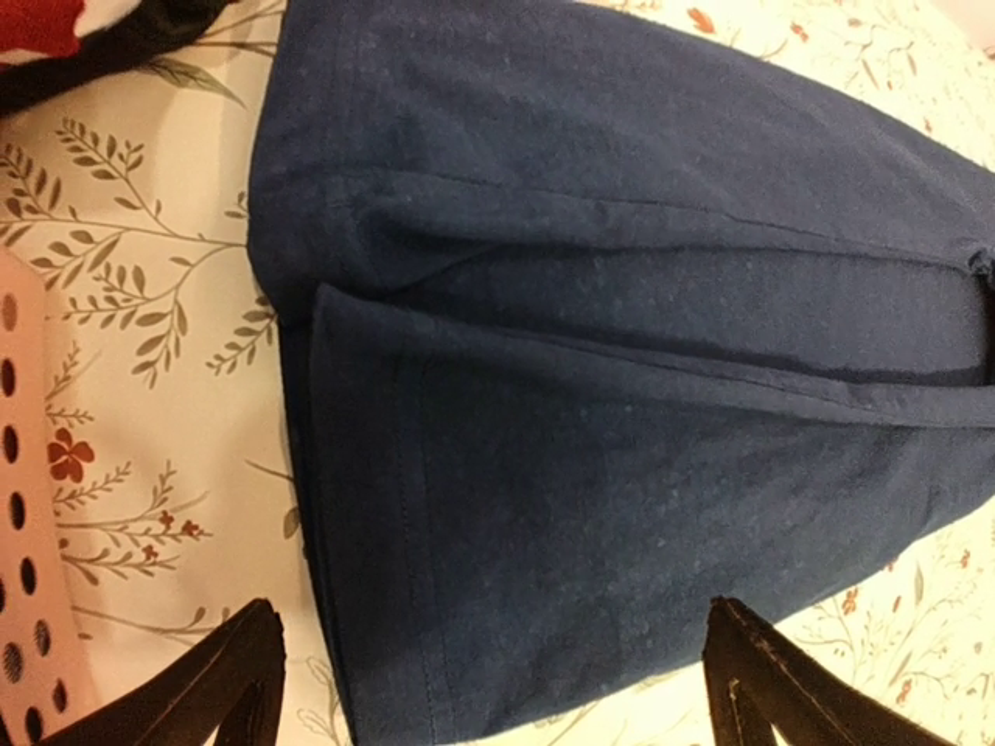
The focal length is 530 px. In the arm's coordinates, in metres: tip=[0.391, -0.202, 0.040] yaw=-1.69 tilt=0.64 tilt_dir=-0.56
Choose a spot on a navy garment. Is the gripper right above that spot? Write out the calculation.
Navy garment: pixel (630, 302)
Where the gripper would land: (451, 583)
Offset right in the image ~ 0.054 m
Offset up in the image ~ 0.077 m
Image right, in the arm's axes = (cos(yaw), sin(yaw)) = (cos(-1.69), sin(-1.69)) = (-0.119, -0.993)
Image up, in the arm's axes = (-sin(yaw), cos(yaw)) = (0.993, -0.119)
Move = offset right * image right + offset up * image up = 0.054 * (-0.119, -0.993) + 0.077 * (0.993, -0.119) = (0.070, -0.063) m
New position = tip + move = (0.391, -0.202) + (0.070, -0.063) = (0.461, -0.265) m
Length of the move = sqrt(0.070**2 + (-0.063)**2) = 0.094 m
Lined up (within 0.02 m)? 0.094 >= 0.02, so no
